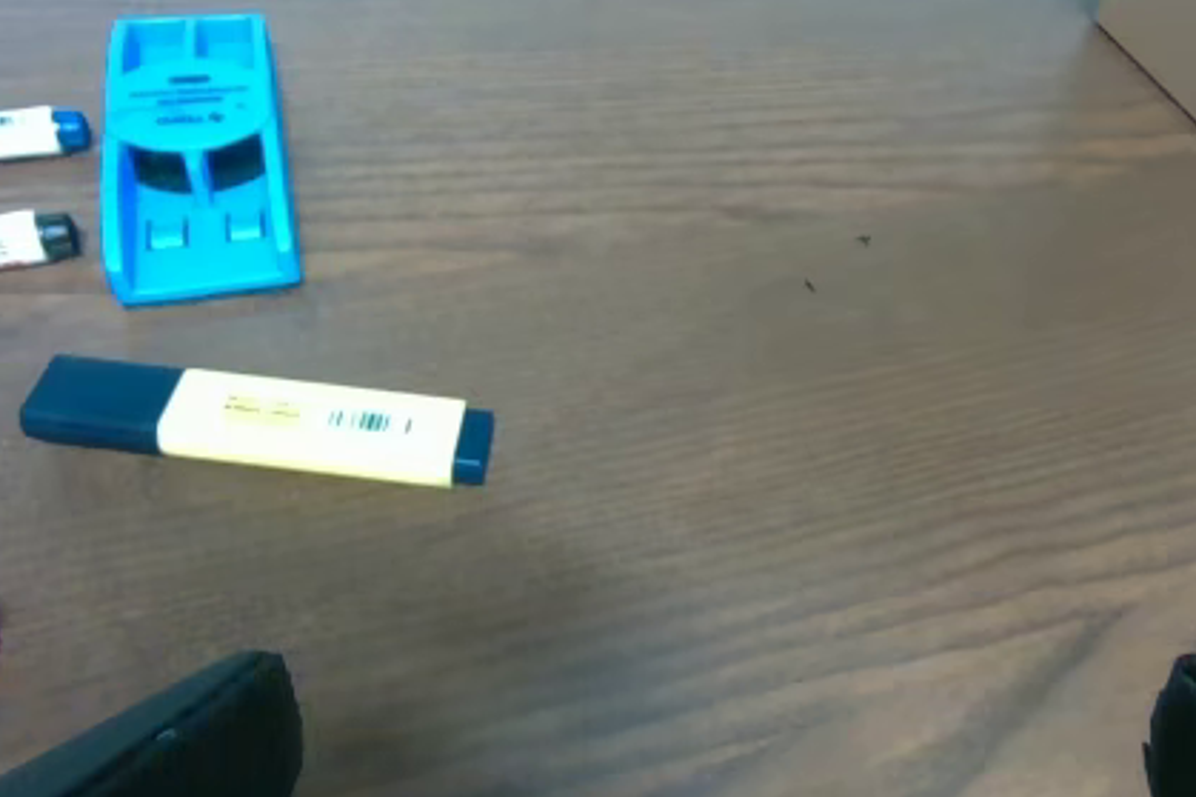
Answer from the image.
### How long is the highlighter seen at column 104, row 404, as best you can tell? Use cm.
11.5 cm

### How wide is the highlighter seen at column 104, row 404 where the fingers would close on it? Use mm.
24 mm

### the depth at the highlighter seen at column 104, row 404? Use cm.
23.5 cm

